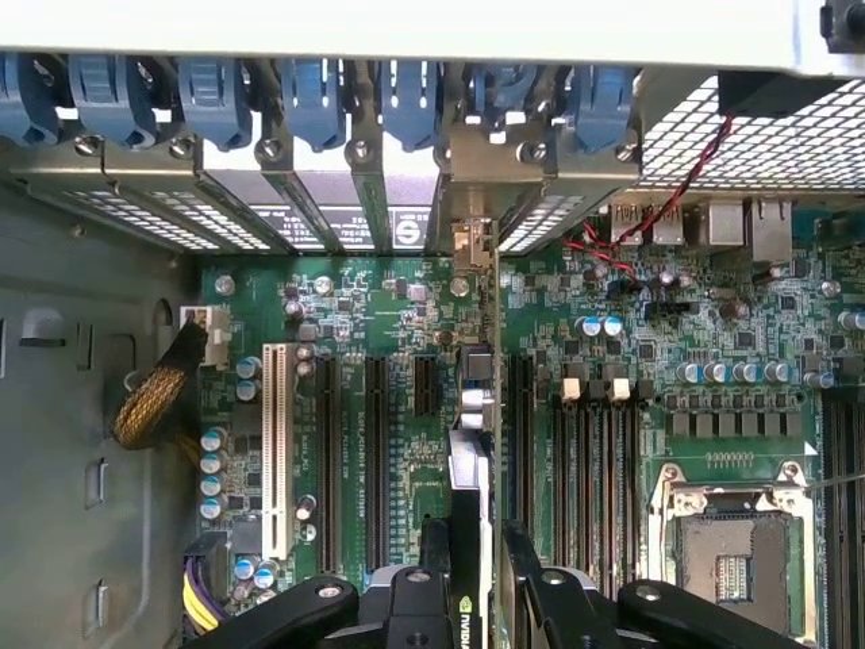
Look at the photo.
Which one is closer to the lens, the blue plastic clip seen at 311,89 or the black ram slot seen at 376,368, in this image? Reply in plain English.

Closer: the blue plastic clip

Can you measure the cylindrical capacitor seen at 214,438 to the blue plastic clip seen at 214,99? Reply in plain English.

That's roughly 15.4cm.

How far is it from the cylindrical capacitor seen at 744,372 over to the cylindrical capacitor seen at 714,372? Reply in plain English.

It comes to 1.4cm.

